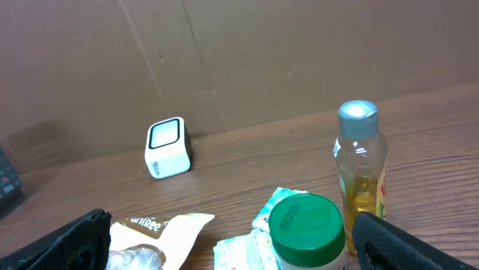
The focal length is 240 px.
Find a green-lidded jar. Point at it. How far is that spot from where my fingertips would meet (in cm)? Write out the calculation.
Where the fingertips would meet: pixel (236, 223), depth ≈ 9.5 cm
Green-lidded jar: pixel (307, 228), depth ≈ 20.7 cm
Ahead = object depth - fingertip depth = 20.7 - 9.5 = 11.2 cm
Right of the fingertips ≈ 6.0 cm
Down from the fingertips ≈ 4.6 cm
Distance = √(ahead² + right² + down²) = √(11.2² + 6.0² + 4.6²) = 13.5 cm
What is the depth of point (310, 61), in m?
0.547
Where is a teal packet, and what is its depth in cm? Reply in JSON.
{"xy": [260, 220], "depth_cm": 30.8}
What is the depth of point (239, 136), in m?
0.606
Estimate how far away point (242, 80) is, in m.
0.590
